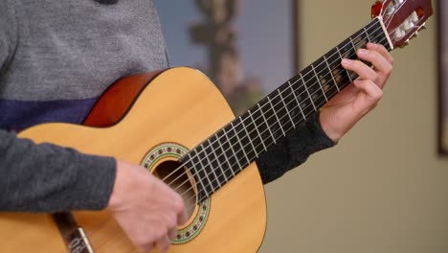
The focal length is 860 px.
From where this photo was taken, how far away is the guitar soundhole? 4.4 feet
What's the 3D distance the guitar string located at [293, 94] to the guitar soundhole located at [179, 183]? 0.9 feet
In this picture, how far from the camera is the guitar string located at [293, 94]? 4.8 feet
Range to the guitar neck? 4.7 feet
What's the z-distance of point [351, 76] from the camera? 5.0 feet
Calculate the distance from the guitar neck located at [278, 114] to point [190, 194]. 0.7 feet
